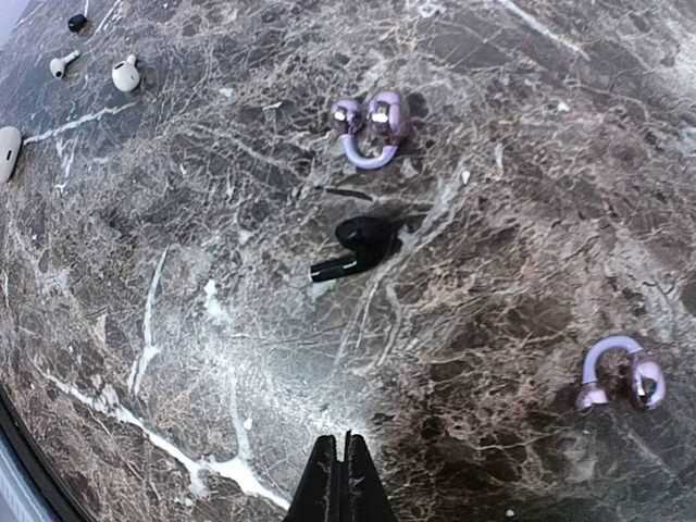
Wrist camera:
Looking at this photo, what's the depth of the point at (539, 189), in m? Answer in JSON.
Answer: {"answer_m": 0.105}
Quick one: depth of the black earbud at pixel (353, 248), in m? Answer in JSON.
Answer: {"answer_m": 0.111}
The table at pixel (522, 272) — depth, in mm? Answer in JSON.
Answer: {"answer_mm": 104}
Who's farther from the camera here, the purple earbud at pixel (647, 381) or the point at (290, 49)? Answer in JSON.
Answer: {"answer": "point at (290, 49)"}
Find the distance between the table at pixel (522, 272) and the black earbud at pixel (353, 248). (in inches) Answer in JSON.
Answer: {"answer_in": 2.1}
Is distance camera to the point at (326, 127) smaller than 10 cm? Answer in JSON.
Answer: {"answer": false}
